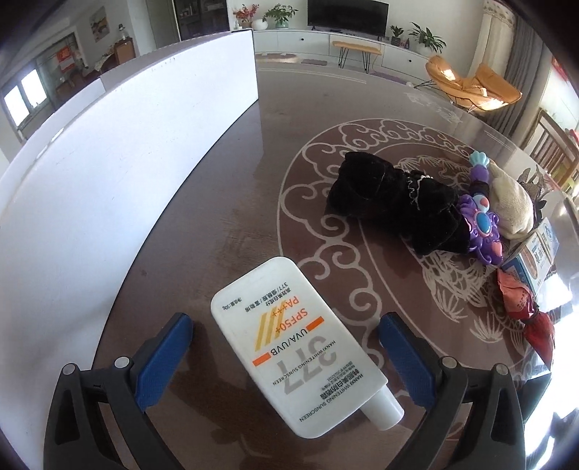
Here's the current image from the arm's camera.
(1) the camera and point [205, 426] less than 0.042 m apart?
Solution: no
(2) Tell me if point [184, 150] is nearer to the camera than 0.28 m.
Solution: yes
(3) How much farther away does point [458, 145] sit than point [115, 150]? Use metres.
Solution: 0.108 m
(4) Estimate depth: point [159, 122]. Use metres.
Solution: 0.112 m
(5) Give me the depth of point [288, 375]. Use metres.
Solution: 0.084 m
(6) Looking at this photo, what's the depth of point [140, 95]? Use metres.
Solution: 0.087 m
